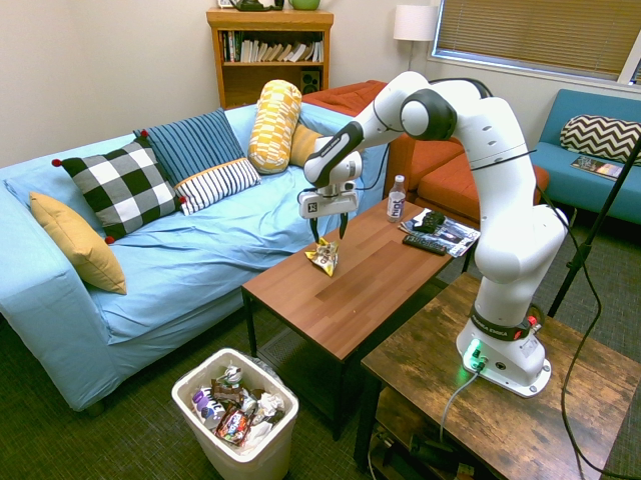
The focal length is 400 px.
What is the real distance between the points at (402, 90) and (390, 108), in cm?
4.8
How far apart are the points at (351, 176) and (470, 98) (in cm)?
42.0
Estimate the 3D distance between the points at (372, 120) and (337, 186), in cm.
32.9
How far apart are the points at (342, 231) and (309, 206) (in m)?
0.157
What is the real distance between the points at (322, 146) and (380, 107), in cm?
30.8
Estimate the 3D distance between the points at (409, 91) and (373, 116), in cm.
11.1
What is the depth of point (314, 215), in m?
1.289
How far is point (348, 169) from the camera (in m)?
1.142
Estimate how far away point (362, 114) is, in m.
0.981
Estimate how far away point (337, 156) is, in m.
1.034
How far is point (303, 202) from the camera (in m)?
1.259
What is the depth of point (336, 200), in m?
1.301
